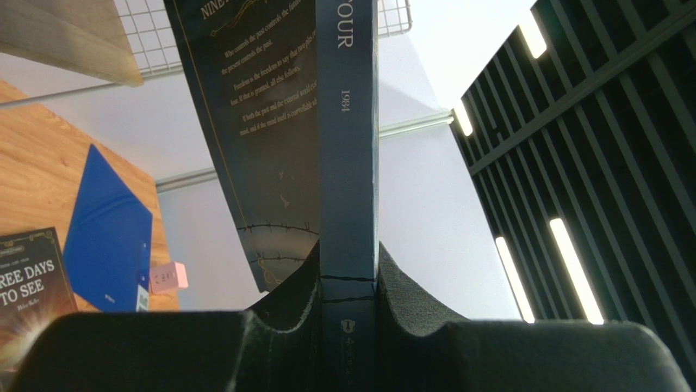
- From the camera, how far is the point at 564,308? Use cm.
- Approximately 231.7 cm.
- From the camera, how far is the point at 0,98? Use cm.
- Approximately 47.9 cm.
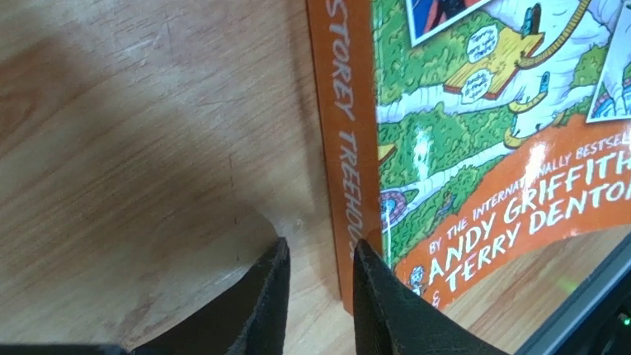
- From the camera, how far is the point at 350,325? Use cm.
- Approximately 19.0 cm.
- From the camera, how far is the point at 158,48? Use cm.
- Approximately 10.6 cm.
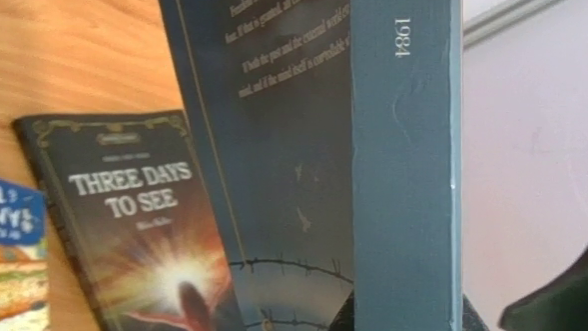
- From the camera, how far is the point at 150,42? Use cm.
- Approximately 60.2 cm.
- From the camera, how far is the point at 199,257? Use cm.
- Approximately 51.3 cm.
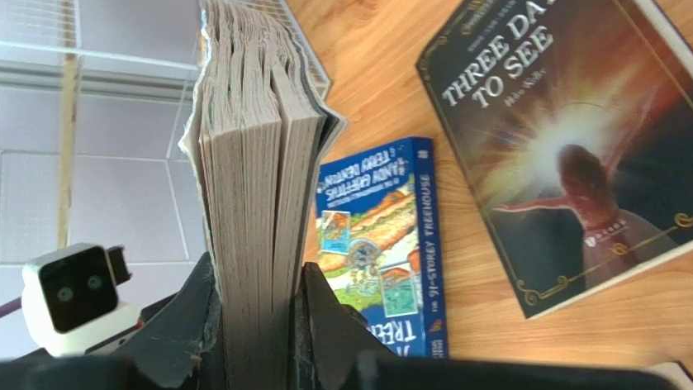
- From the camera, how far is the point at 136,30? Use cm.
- Approximately 72.6 cm.
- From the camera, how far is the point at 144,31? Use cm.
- Approximately 73.0 cm.
